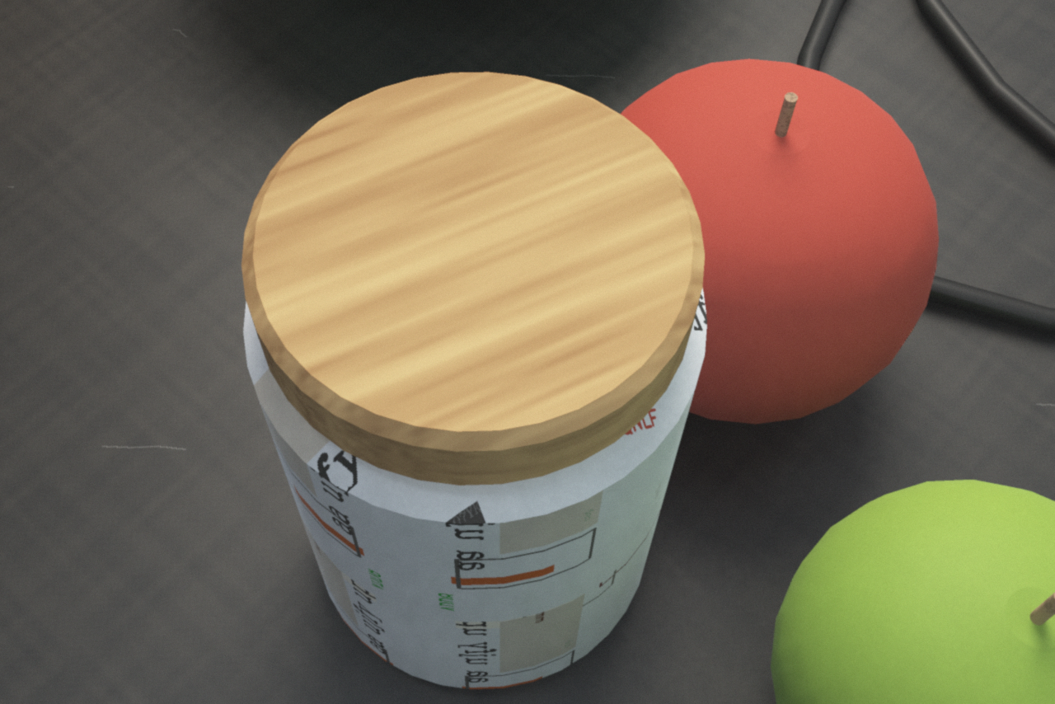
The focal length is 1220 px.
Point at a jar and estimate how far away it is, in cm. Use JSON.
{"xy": [476, 364], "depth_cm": 16.8}
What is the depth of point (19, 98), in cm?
34.2
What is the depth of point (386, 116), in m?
0.190
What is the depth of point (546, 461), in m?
0.170
